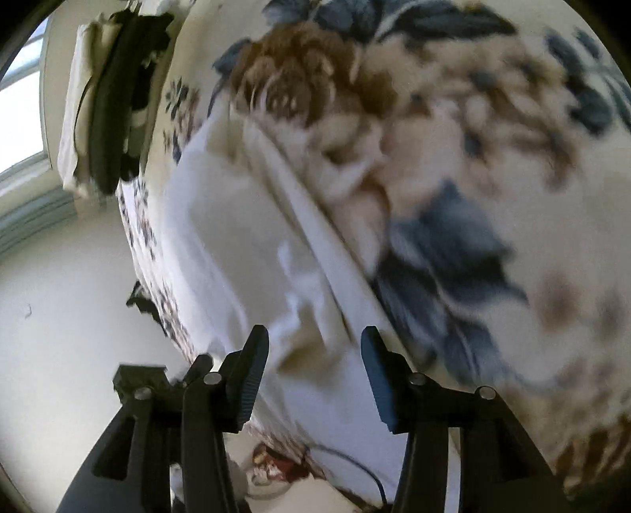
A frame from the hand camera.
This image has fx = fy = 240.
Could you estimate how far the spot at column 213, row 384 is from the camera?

Maybe 7.1 cm.

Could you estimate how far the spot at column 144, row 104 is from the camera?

Maybe 21.3 cm.

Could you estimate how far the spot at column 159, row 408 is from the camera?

Maybe 5.7 cm.

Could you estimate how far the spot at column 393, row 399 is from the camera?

Maybe 6.8 cm.

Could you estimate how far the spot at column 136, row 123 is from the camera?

Maybe 22.8 cm.

